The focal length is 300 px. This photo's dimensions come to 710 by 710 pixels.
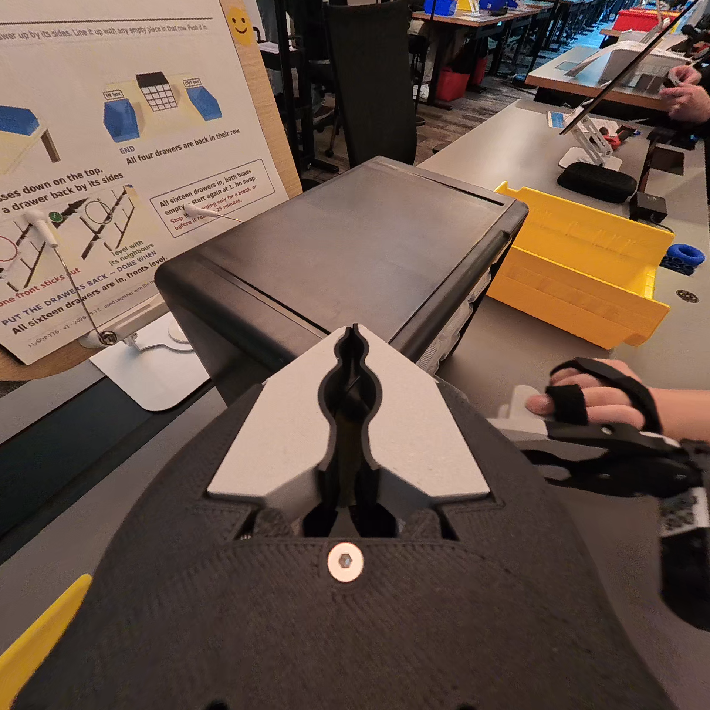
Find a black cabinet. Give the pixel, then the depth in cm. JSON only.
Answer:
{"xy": [345, 246], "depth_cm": 20.6}

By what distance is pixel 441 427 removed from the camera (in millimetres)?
80

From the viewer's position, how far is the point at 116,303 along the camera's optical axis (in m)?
0.245

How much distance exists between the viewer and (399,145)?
1.039 meters

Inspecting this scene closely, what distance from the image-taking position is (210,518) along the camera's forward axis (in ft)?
0.198

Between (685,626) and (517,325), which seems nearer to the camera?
(685,626)

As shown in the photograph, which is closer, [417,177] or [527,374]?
[417,177]

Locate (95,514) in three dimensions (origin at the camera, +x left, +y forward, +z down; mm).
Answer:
(247, 284, 152)

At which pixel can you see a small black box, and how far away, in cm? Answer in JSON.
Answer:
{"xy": [649, 207], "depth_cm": 76.8}

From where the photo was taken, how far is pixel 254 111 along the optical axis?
301mm

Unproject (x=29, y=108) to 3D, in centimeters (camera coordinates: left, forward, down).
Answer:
(20.8, 19.0, -15.7)

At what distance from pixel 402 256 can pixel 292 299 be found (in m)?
0.083

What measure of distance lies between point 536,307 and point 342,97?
28.72 inches

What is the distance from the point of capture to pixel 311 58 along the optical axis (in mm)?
2353

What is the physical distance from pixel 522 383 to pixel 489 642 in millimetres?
422

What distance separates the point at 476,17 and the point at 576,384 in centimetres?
458.5

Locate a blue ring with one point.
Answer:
(686,254)

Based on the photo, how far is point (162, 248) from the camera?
26.5 centimetres

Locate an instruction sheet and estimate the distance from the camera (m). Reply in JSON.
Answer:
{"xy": [115, 154], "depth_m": 0.228}

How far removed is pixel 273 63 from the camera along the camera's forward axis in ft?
5.665

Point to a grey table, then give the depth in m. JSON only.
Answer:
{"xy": [538, 368], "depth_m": 0.425}

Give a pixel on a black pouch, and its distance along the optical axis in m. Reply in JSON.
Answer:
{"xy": [597, 186], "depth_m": 0.828}
